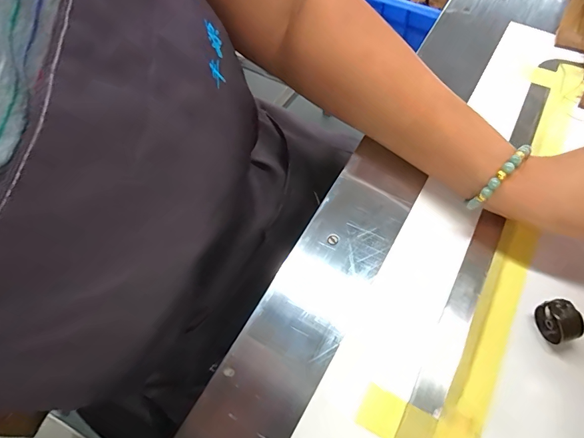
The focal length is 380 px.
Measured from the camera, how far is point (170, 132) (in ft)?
0.635

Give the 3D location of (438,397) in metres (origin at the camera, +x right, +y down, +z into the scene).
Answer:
(0.088, 0.107, 0.217)

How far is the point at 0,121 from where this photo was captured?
17.2 centimetres

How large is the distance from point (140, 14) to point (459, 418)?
26.5 cm

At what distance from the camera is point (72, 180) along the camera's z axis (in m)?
0.151

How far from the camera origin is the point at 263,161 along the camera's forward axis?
372mm

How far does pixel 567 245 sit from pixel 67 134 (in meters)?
0.302

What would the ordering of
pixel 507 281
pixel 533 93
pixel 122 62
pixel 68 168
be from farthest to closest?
pixel 533 93 → pixel 507 281 → pixel 122 62 → pixel 68 168

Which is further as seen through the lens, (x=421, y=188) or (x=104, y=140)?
(x=421, y=188)

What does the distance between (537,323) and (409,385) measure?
0.306 feet

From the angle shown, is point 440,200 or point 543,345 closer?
point 543,345

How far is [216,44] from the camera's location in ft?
0.761

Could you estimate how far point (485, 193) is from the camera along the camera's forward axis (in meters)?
0.235

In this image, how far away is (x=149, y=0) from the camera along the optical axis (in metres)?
0.185

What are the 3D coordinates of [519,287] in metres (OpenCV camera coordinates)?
(0.156, 0.047, 0.243)

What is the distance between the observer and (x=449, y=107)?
0.831ft

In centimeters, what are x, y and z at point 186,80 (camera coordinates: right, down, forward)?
(-5.3, -7.1, 20.5)

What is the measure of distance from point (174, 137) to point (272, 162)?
189 millimetres

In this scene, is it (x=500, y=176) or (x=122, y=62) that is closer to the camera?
(x=122, y=62)

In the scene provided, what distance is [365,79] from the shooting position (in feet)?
0.887

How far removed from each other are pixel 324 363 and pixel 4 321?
159 mm

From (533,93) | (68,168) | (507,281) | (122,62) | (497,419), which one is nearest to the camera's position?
(68,168)

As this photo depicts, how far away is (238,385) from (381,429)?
0.296ft
